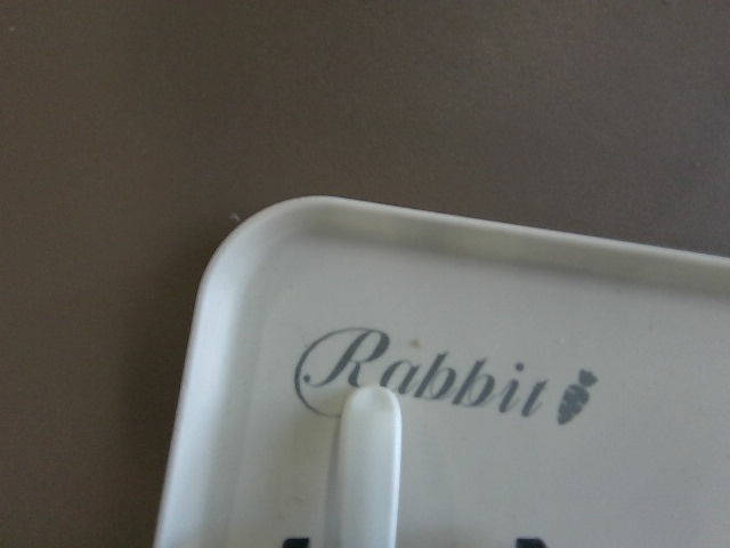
<question>How far does the point at [684, 445] lie from the point of view of this shot?
A. 29.6 cm
B. 7.7 cm
C. 58.3 cm
D. 15.1 cm</question>
<answer>D</answer>
<question>Can you estimate how far the point at [210, 282] is from the point at [388, 376]?
A. 9.6 cm
B. 5.8 cm</question>
<answer>B</answer>
<question>Estimate, in the real 3D scene, the distance from the point at [26, 392] to the point at [27, 360]. (Unit: centimetres)</question>
<answer>1.0 cm</answer>
<question>What depth would a depth sensor at the camera report for the point at [210, 282]?
A. 55.9 cm
B. 14.9 cm
C. 28.8 cm</question>
<answer>B</answer>
<question>So how far away from us is the point at [26, 392] in this picture?
A. 16.5 cm
B. 9.0 cm</question>
<answer>A</answer>
<question>distance from camera to the point at [27, 360]?
A. 16.5 cm
B. 23.8 cm</question>
<answer>A</answer>
<question>Estimate the true distance between the point at [684, 445] and the point at [472, 29].
A. 7.8 cm
B. 13.8 cm</question>
<answer>B</answer>
